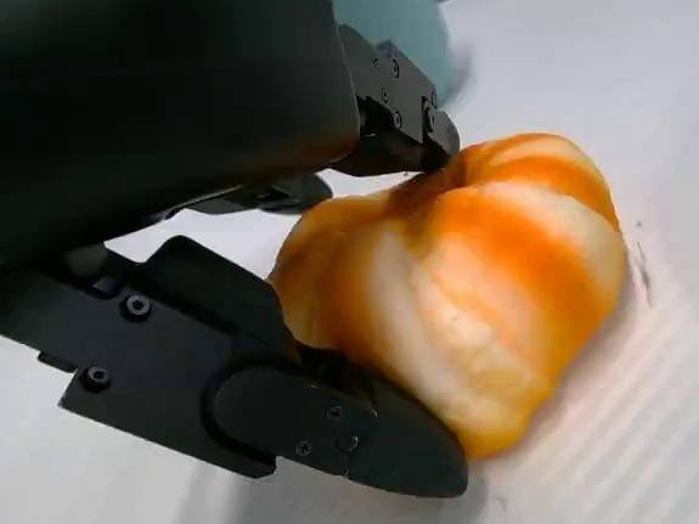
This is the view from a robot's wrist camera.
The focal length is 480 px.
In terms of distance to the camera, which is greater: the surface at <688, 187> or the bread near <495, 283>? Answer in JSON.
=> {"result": "surface at <688, 187>"}
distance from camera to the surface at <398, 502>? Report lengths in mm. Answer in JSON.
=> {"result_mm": 113}
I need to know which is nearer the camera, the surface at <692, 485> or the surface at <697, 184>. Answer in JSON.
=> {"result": "surface at <692, 485>"}
